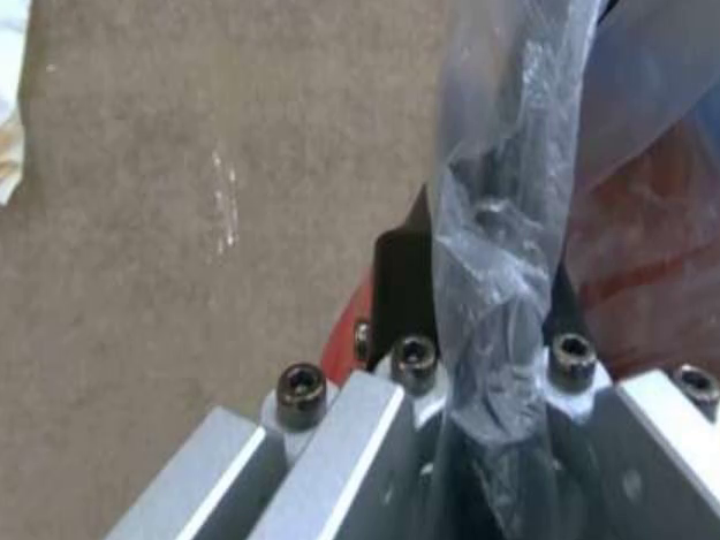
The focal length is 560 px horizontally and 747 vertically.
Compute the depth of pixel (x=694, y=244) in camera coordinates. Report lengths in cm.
Approximately 18.8 cm.

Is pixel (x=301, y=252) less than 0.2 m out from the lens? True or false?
False

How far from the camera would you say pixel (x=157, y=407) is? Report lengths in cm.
44.2 cm, roughly.

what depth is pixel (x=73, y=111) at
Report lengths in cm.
Estimated at 51.4 cm.

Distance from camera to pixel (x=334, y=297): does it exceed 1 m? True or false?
False

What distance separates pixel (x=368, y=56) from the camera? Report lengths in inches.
It's about 24.1 in away.

